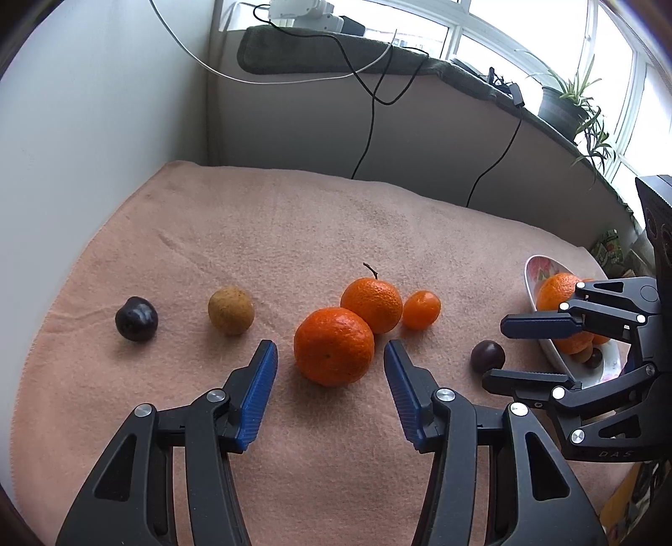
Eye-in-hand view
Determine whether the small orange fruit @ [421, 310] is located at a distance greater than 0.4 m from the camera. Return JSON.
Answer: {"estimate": false}
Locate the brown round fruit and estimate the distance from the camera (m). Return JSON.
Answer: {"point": [231, 310], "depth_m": 0.13}
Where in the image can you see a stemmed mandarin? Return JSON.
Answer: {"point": [372, 305]}
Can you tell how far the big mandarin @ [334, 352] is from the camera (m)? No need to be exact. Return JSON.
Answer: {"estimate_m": 0.12}
